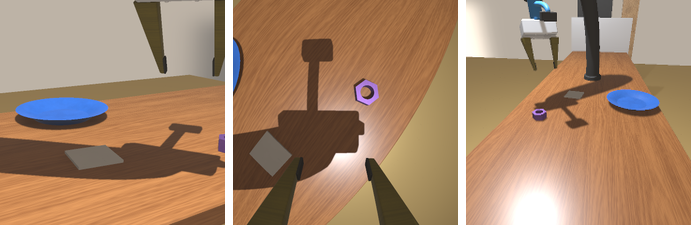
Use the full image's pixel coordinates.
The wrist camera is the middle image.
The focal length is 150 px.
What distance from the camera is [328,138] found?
0.882ft

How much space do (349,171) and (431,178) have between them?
52.27 inches

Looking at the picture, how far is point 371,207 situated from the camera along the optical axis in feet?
3.724

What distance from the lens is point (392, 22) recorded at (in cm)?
27.7

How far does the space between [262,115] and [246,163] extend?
0.371 feet

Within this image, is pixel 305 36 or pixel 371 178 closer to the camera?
pixel 371 178

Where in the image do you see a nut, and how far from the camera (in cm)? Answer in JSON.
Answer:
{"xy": [372, 91], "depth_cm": 26.1}

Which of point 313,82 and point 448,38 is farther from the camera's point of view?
point 448,38

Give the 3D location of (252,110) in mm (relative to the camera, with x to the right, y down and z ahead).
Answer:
(-183, -3, 255)

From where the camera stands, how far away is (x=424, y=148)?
1.165 m

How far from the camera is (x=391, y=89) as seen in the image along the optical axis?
10.94 inches

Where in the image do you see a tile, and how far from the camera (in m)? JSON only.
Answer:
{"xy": [270, 154], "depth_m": 0.255}

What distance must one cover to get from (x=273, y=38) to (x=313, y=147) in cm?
23.5

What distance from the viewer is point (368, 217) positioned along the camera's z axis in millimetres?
1135

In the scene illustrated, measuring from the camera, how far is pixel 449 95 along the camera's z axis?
3.884ft

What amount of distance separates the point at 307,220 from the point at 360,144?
213mm

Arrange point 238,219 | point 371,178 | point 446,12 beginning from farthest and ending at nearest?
point 446,12 > point 238,219 > point 371,178

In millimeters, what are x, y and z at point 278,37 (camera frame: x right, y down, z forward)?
(-134, -153, 257)

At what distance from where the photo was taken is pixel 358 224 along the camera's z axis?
1129 mm
